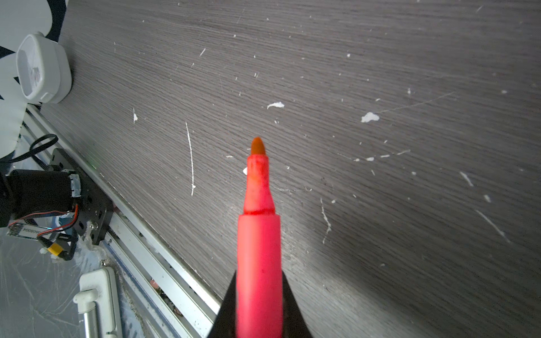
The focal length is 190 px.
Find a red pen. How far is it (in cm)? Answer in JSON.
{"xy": [260, 313], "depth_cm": 6.0}
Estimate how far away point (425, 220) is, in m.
0.121
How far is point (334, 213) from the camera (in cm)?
14.4
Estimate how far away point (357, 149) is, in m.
0.140
